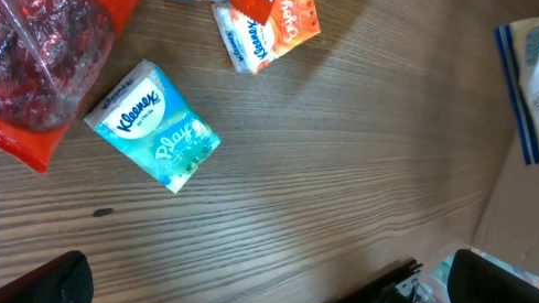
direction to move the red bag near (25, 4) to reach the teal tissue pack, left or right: right
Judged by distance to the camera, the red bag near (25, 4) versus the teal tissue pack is closer.
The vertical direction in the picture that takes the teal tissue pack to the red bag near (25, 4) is up.
